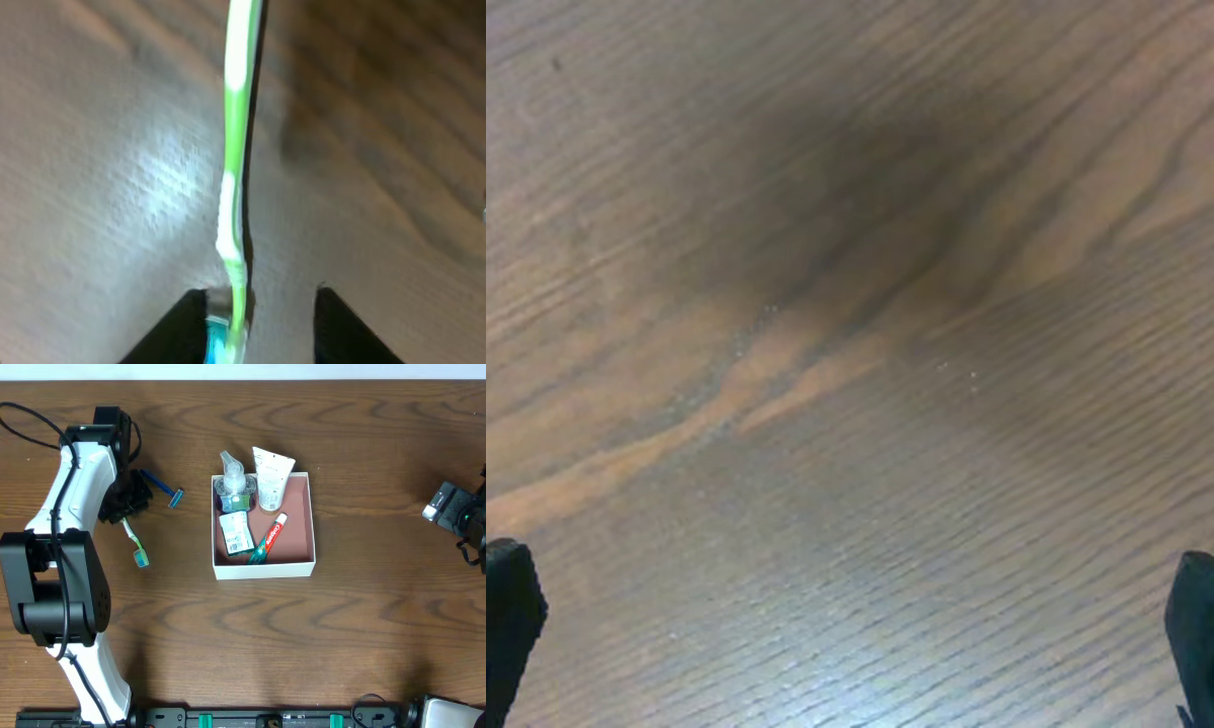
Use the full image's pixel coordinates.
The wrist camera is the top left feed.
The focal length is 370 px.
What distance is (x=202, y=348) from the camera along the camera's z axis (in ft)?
0.342

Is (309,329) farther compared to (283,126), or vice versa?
(309,329)

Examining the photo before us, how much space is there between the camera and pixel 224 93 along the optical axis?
0.444 ft

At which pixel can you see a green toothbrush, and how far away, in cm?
[240, 108], 13.4 cm

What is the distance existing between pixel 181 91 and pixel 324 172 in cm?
6.3

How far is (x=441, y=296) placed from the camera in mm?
160

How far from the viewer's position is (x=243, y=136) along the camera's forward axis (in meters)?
0.140

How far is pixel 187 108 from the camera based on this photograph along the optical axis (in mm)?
140

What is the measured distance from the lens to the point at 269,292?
0.169 meters

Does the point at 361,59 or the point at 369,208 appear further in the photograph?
the point at 369,208

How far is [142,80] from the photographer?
13.8cm

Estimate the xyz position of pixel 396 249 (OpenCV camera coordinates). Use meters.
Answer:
(0.065, 0.029, 0.154)

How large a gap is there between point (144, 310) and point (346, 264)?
0.326 ft

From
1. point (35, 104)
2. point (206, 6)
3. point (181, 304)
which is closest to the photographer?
point (181, 304)

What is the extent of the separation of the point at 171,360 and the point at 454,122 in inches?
4.86

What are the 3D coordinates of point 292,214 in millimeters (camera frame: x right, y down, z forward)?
(21, 14, 153)

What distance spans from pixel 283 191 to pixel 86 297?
11.2 cm

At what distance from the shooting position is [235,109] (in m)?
0.135
